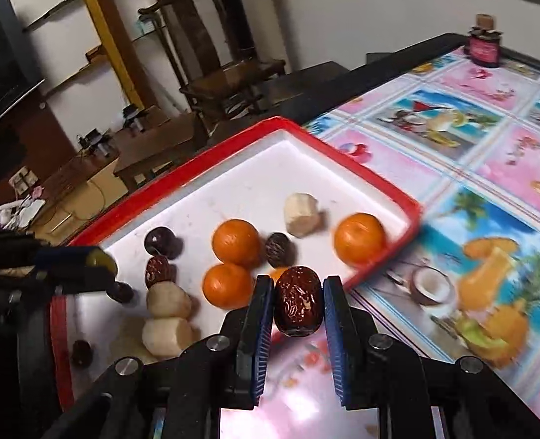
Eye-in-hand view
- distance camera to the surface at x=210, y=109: 1328mm
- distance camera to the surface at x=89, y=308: 244mm
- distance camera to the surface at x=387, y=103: 340mm
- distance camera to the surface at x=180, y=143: 1061mm
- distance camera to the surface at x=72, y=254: 170mm
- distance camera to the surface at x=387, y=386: 63mm
